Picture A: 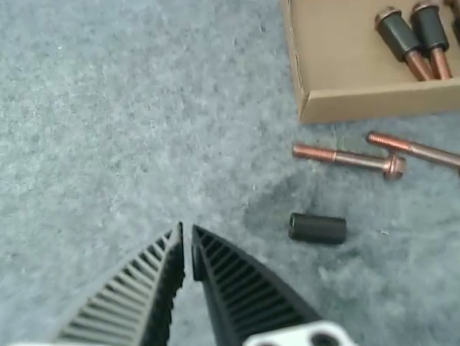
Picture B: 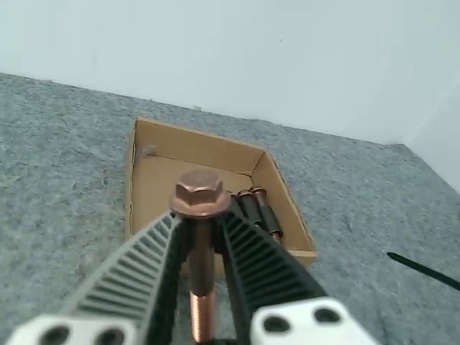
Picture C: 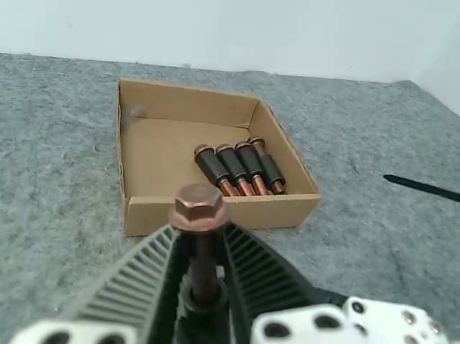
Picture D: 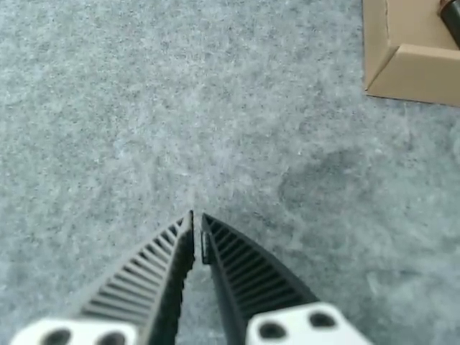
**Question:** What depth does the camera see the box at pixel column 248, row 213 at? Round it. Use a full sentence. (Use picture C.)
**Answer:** Along the camera's viewing axis, the box at pixel column 248, row 213 is 33 cm out.

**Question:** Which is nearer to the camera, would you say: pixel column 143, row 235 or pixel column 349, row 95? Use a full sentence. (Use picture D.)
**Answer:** For pixel column 143, row 235 versus pixel column 349, row 95, closer to the camera is pixel column 143, row 235.

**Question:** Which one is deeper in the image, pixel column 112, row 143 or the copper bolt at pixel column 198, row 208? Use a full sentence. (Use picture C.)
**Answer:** Between the copper bolt at pixel column 198, row 208 and pixel column 112, row 143, the one lying at greater depth is pixel column 112, row 143.

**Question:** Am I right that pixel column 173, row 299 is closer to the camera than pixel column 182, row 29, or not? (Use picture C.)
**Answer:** Yes.

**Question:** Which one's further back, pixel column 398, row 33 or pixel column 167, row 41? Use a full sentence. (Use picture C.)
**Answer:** Between pixel column 398, row 33 and pixel column 167, row 41, the more distant from the lens is pixel column 398, row 33.

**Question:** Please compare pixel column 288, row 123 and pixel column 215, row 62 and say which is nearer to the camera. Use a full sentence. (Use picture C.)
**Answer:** When pixel column 288, row 123 and pixel column 215, row 62 are compared by distance to the camera, the closer is pixel column 288, row 123.

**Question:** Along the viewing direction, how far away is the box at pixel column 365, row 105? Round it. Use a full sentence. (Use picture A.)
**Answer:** The estimated depth of the box at pixel column 365, row 105 from the camera is 23 cm.

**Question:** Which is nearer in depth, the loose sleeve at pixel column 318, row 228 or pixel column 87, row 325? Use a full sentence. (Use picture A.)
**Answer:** Depth-wise, of the loose sleeve at pixel column 318, row 228 and pixel column 87, row 325, the nearer is pixel column 87, row 325.

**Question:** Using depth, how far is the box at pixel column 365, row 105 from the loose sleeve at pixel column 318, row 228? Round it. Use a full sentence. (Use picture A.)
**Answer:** The estimated distance from the loose sleeve at pixel column 318, row 228 to the box at pixel column 365, row 105 is 8 cm.

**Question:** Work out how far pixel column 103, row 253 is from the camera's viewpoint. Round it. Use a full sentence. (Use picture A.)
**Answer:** Seen from the camera, pixel column 103, row 253 lies at a depth of 23 cm.

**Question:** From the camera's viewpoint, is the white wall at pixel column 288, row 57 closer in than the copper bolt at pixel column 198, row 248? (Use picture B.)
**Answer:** No.

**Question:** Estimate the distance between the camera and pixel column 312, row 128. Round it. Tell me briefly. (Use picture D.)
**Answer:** Pixel column 312, row 128 is at a depth of 18 cm.

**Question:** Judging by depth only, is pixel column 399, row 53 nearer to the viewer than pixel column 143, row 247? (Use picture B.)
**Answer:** No.

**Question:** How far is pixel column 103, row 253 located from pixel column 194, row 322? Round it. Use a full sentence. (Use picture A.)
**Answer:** Measured in 3D, the distance from pixel column 103, row 253 to pixel column 194, row 322 is 7 cm.

